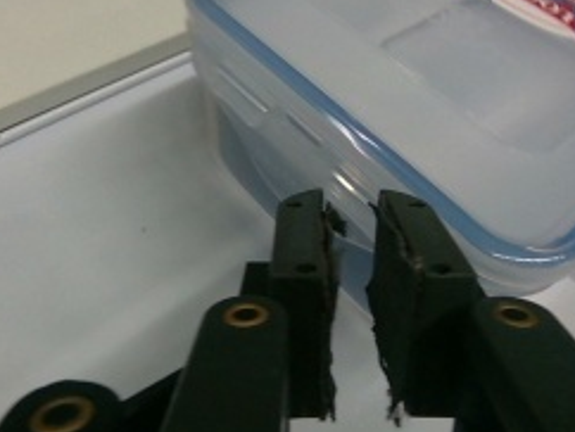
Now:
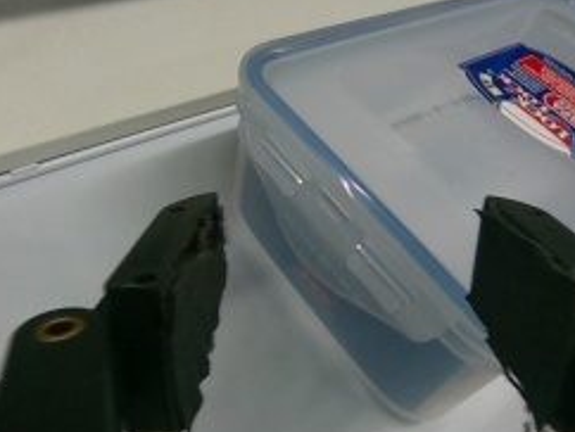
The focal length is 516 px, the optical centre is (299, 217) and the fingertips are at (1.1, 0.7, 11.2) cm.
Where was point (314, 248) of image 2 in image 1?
[293, 183]
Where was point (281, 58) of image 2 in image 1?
out of view
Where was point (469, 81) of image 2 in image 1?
out of view
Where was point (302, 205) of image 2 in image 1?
[270, 135]
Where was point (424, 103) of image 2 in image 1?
[403, 2]
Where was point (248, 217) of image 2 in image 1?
[229, 163]
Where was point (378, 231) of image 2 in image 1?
[356, 153]
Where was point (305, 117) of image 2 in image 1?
[263, 36]
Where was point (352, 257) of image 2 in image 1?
[330, 186]
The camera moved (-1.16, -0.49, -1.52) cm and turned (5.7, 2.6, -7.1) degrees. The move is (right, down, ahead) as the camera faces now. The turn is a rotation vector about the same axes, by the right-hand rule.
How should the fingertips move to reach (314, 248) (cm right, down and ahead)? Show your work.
Match in image 1: (293, 183)
Lens distortion: small
With the camera's turn undone = (293, 183) rotated by (-5.7, -2.6, 7.1) degrees = (271, 232)
Disparity in x = 271 - 314 = -43 px
Pixels from centre = 271 - 299 = -28 px
Depth = (focal length * move right - pixels from centre * move ahead) / disparity = (516 * (-1.16) - (-28) * (-1.52)) / (-43) = (-598.56 - 42.56) / (-43) = -641.12 / (-43) = 14.9 cm
Right of the camera = (x - centre x) * depth / focal length = (314 - 299) * 14.9 / 516 = 0.4 cm
Down from the camera = (y - centre y) * depth / focal length = (248 - 217) * 14.9 / 516 = 0.9 cm
From the fingertips = (right, down, depth) - fingertips = (0.4, 0.9, 14.9) - (1.1, 0.7, 11.2) = (-0.7, 0.2, 3.7) cm
Would closing now pinch that exact spot? no
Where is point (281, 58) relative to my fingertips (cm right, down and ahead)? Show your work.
Match in image 1: out of view, so can't triangulate
Depth by eye ≈ 16.2 cm
Right of the camera = (x - centre x) * depth / focal length = (281 - 299) * 16.2 / 516 = -0.6 cm
Down from the camera = (y - centre y) * depth / focal length = (58 - 217) * 16.2 / 516 = -5.0 cm
From the fingertips = (right, down, depth) - fingertips = (-0.6, -5.0, 16.2) - (1.1, 0.7, 11.2) = (-1.7, -5.7, 5.0) cm
Would closing now pinch that exact spot? no
